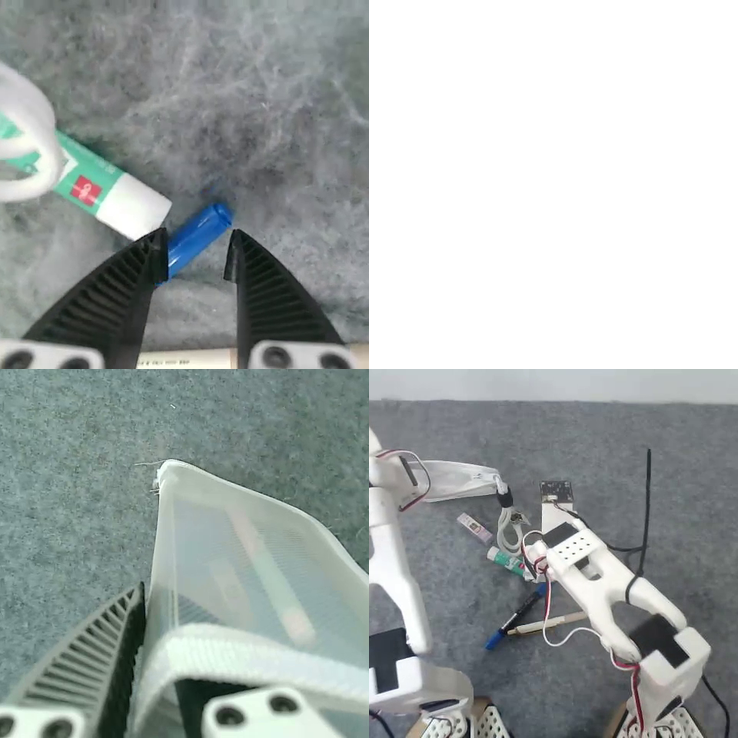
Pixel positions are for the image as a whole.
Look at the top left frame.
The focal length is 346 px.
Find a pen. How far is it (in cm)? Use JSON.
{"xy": [202, 228], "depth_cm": 12.7}
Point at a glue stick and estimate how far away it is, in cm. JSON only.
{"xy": [102, 193], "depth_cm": 12.4}
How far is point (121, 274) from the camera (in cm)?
10.1
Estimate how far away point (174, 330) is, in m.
0.15
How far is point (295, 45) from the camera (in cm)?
12.0
